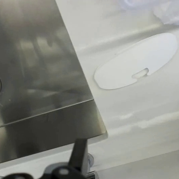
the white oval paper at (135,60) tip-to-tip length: 14.9 centimetres.
